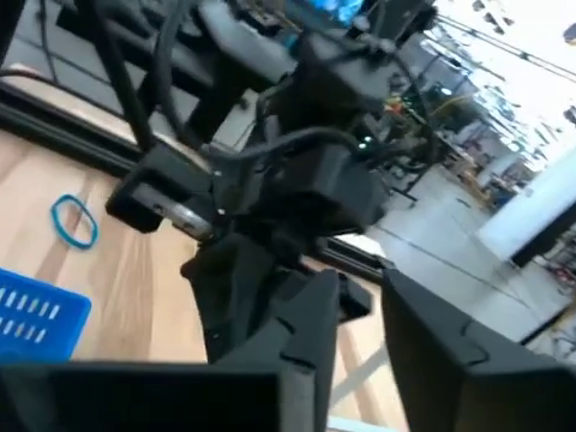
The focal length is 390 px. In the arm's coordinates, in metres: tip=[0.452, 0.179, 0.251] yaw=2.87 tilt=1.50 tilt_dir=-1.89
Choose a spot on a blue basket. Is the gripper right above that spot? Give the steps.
Blue basket: at (12, 319)
Going straight down, the gripper lands: below the picture
Gap right in the picture ~ -0.121 m
Gap up in the picture ~ 0.131 m
Picture right, in the arm's axes = (cos(yaw), sin(yaw)) = (cos(2.87), sin(2.87)) = (-0.963, 0.268)
Picture up, in the arm's axes = (-sin(yaw), cos(yaw)) = (-0.268, -0.963)
Move = gap right * picture right + gap up * picture up = -0.121 * (-0.963, 0.268) + 0.131 * (-0.268, -0.963) = (0.081, -0.159) m
New position = tip + move = (0.452, 0.179) + (0.081, -0.159) = (0.533, 0.020) m
Distance to move = sqrt(0.081**2 + (-0.159)**2) = 0.178 m
Lined up (within 0.02 m)? 0.178 >= 0.02, so no
